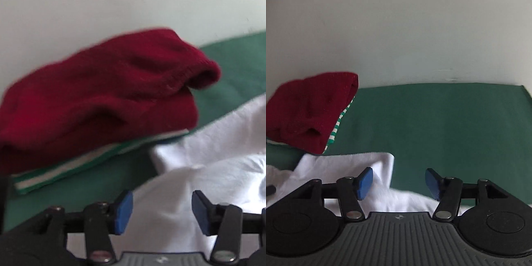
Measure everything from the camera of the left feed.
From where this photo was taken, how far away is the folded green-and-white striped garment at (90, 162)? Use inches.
10.5 in.
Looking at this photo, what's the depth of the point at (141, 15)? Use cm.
That's 37.3 cm.
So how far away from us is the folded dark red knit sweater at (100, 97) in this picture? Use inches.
The folded dark red knit sweater at (100, 97) sits about 9.4 in away.
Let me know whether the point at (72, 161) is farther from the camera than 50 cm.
No
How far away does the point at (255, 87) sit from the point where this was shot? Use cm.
Its depth is about 27.5 cm.
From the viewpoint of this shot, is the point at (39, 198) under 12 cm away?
No
